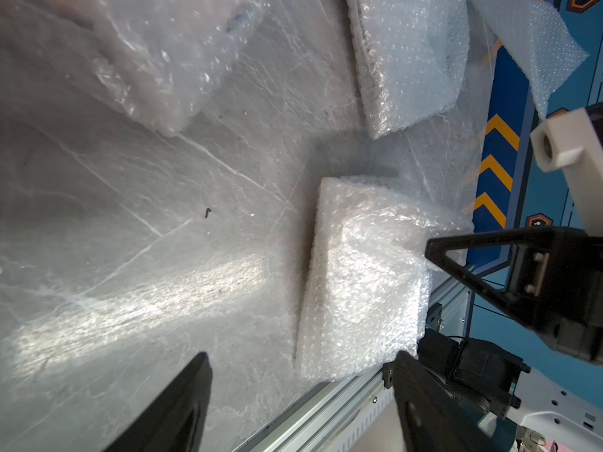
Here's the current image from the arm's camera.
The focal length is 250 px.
What's the approach-axis offset to the bubble wrap at column 369, row 287 from the fingertips? Tell me briefly.
Answer:
Approx. 11.7 cm.
how much to nudge the hand left or right for the bubble wrap at column 369, row 287
Tell me briefly.
Answer:
5.8 cm to the right.
